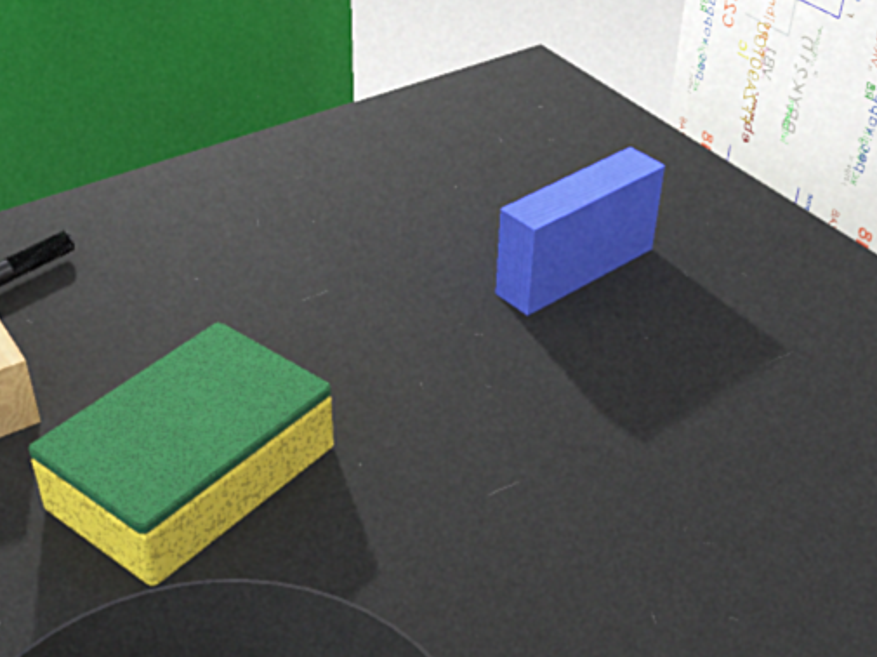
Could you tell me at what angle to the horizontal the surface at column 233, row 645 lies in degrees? 83°
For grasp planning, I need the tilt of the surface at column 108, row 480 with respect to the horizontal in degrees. 0°
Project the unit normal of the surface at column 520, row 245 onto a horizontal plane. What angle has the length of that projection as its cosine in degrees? 0°
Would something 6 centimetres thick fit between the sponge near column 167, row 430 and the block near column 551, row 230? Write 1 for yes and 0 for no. 1
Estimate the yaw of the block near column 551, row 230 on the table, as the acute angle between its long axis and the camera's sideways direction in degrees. 41°
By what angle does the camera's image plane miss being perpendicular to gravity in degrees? 52°
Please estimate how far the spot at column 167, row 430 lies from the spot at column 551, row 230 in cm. 21 centimetres
